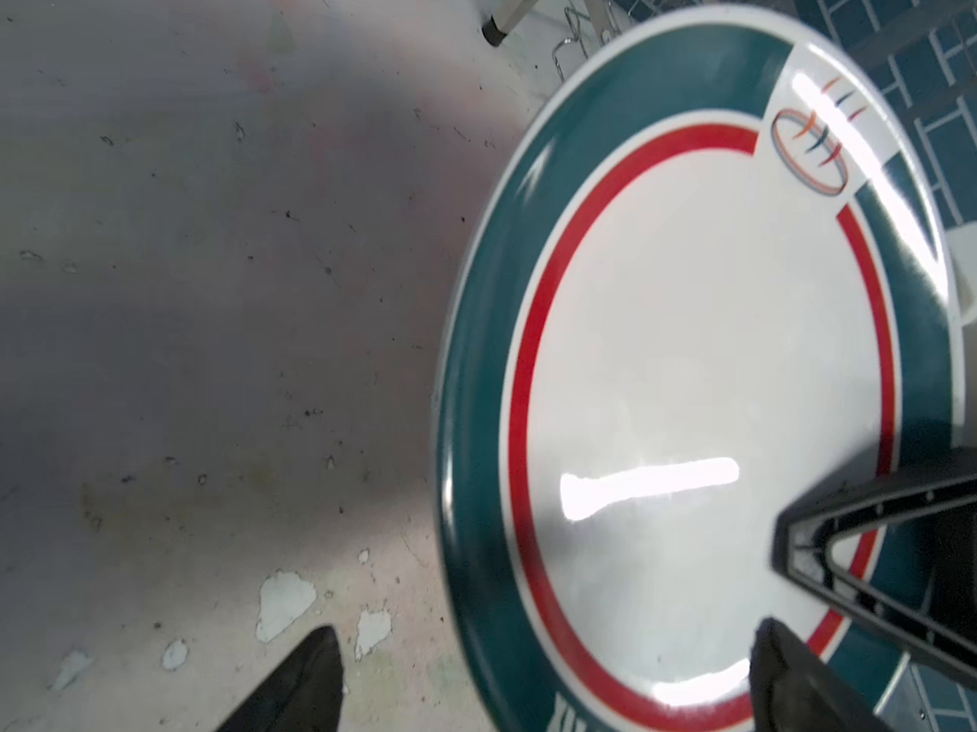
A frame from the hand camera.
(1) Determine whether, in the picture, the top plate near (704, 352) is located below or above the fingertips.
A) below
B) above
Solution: B) above
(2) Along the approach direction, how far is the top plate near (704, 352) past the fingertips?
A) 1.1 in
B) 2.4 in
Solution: B) 2.4 in
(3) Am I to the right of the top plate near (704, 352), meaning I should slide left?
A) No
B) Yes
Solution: A) No
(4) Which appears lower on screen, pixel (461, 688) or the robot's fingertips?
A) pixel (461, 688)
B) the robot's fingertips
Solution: A) pixel (461, 688)
